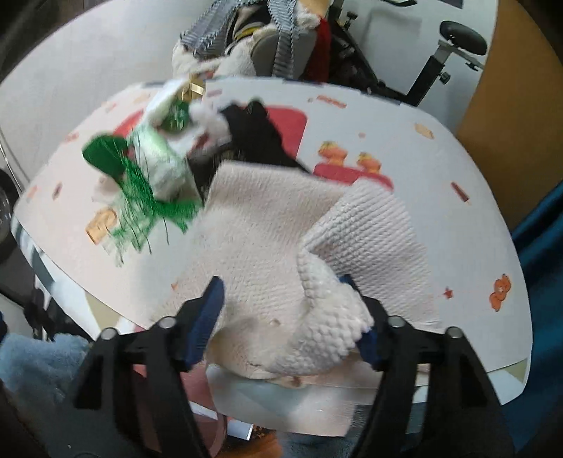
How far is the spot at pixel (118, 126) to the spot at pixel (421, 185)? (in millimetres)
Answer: 549
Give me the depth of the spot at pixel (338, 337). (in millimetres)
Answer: 75
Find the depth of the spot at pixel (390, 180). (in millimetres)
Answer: 229
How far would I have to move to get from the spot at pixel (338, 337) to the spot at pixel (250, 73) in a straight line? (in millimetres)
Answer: 689
